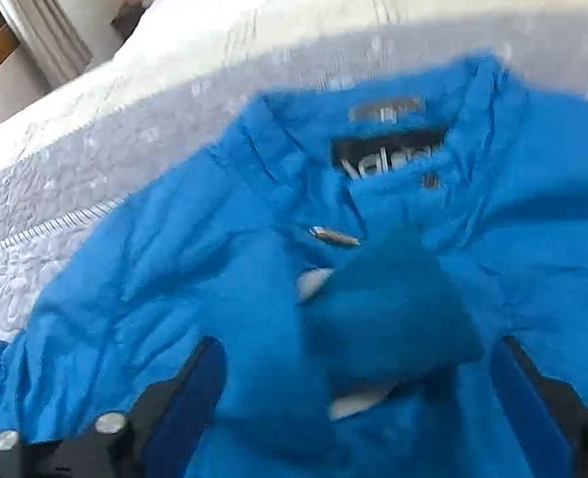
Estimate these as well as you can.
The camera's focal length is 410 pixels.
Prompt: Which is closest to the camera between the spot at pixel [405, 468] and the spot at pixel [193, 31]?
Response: spot at pixel [405, 468]

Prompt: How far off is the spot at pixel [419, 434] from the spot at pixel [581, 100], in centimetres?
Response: 22.3

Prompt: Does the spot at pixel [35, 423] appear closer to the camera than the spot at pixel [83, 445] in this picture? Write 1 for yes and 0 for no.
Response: 0

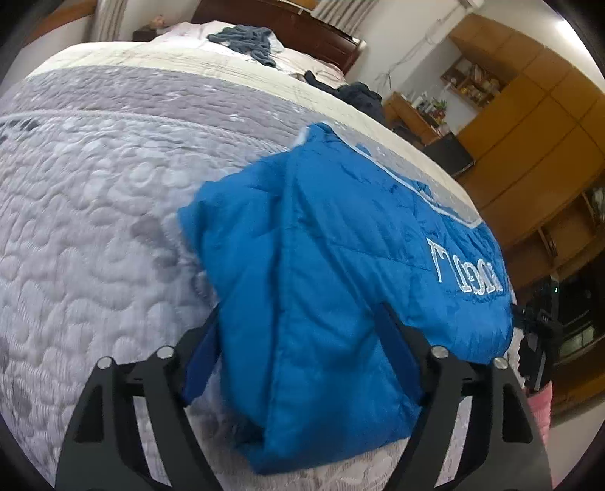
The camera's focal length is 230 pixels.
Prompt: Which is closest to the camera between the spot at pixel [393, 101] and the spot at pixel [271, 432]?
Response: spot at pixel [271, 432]

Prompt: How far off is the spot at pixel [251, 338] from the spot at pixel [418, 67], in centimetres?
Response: 352.9

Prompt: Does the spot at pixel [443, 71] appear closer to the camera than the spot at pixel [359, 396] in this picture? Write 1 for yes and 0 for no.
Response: 0

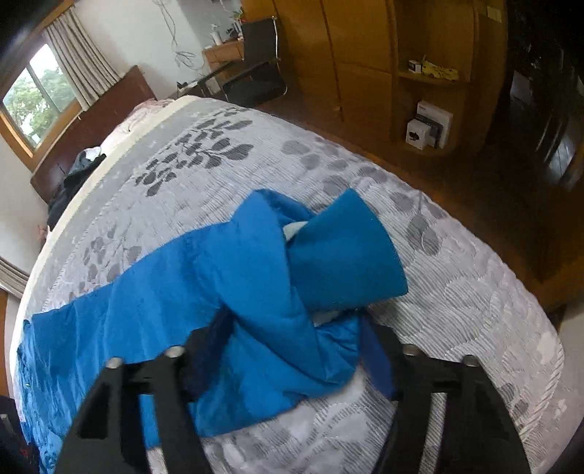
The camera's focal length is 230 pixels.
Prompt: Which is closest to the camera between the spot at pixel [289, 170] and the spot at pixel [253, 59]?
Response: spot at pixel [289, 170]

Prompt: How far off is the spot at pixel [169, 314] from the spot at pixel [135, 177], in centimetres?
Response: 24.2

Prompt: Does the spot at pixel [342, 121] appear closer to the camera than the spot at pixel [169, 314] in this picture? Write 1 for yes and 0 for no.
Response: 0

